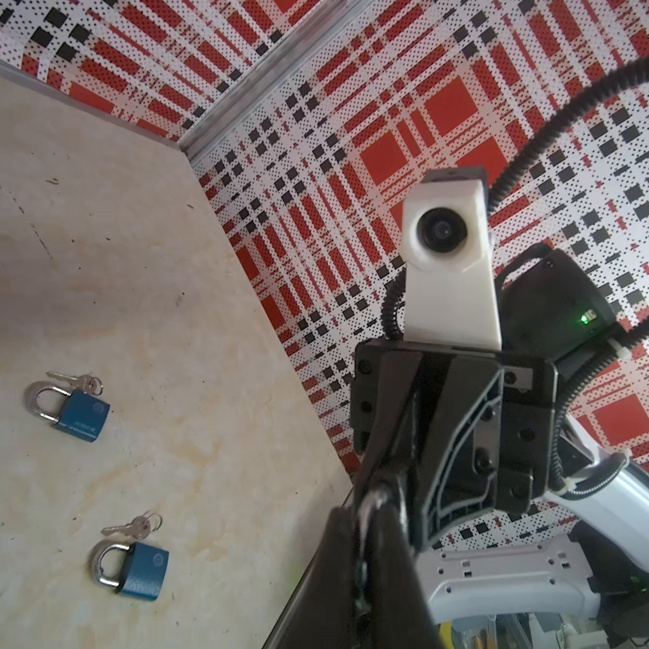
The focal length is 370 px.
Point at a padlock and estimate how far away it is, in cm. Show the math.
Position in the image: (139, 580)
Opposite edges: (92, 559), (164, 575)
Apparent span = √((164 − 92)² + (575 − 559)²) = 74 px
True span ≈ 6.1 cm
Depth = focal length × true span / apparent span = 370 × 6.1 / 74 = 30.5 cm
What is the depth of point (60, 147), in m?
0.472
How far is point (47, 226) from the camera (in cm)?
40.8
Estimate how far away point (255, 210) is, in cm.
77.2
